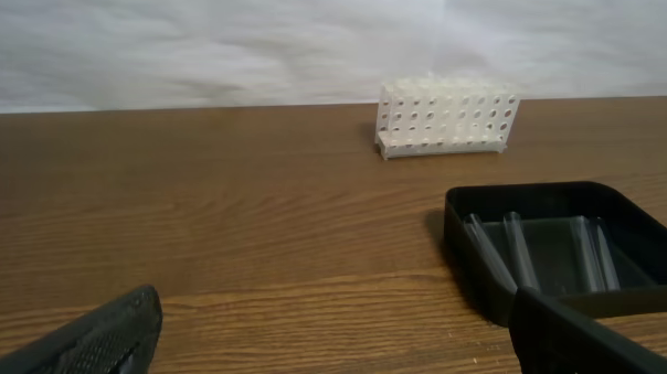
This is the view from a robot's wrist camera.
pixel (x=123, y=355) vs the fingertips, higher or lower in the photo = Lower.
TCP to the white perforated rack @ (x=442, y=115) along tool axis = 38.1 centimetres.
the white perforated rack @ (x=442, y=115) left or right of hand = Right.
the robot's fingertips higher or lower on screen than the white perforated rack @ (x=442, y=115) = Lower.
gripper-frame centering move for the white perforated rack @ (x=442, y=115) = 13.0 centimetres right, 5.9 centimetres down.
